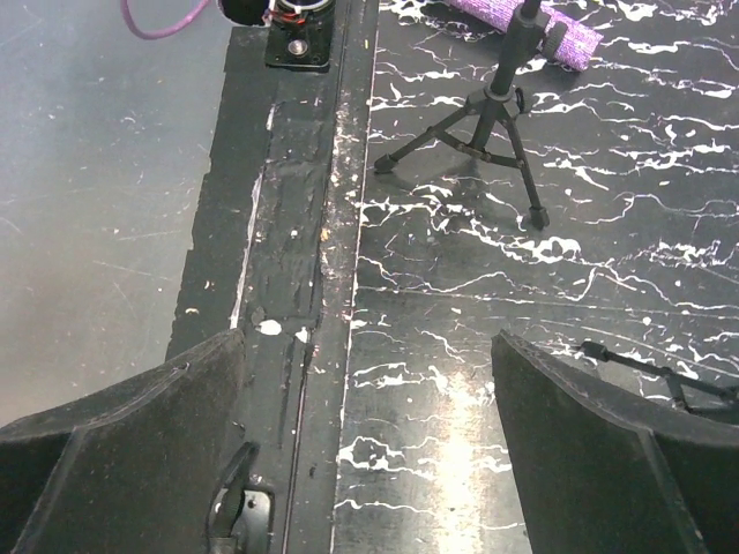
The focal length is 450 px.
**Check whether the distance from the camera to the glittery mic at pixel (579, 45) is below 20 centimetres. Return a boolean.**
False

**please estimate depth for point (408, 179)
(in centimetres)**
That's 43.7 centimetres.

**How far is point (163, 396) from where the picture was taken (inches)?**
It's roughly 3.7 inches from the lens.

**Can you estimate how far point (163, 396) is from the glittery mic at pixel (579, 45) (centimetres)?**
Estimated: 51.0 centimetres.

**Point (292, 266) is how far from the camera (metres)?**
Estimated at 0.413 metres.

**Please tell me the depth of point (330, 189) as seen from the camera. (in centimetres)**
Looks like 44.1 centimetres.

